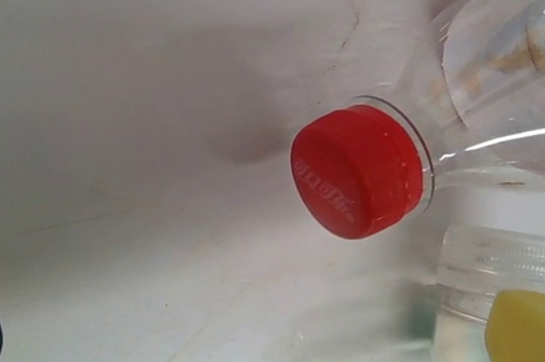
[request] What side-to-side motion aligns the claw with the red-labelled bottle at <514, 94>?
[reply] right by 7.0 cm
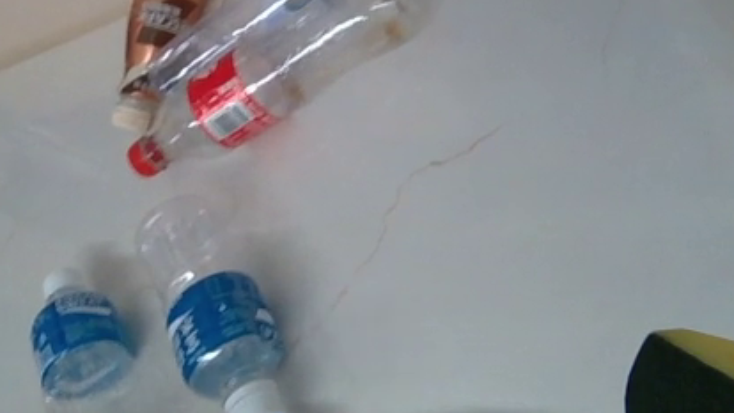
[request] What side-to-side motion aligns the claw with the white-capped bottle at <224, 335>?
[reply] left by 3.4 cm
